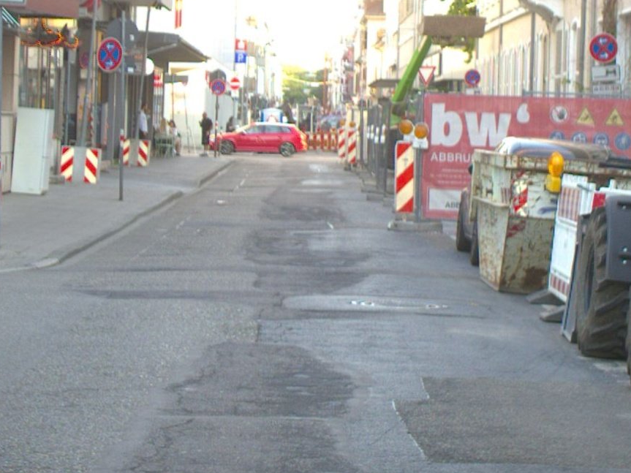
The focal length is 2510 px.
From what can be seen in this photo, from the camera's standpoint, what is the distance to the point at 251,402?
14826 mm

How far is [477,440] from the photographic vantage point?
43.7ft

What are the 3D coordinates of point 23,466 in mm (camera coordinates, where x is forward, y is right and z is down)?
(11879, -1382, 1088)

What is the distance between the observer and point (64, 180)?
43491 millimetres

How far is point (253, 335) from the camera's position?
19123mm

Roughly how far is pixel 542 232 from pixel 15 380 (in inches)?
288

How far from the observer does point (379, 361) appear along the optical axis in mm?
17331

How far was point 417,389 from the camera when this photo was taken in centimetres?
1585

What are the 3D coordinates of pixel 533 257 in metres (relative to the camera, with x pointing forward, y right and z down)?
(22.22, 1.92, 0.18)

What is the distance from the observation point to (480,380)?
1633cm

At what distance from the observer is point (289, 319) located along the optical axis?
68.1 ft

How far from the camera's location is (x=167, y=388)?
15401 millimetres

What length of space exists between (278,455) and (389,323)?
26.7 ft

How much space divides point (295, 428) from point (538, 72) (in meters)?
62.8

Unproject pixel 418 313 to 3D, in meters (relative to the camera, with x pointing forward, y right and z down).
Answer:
(21.79, 0.89, 0.66)
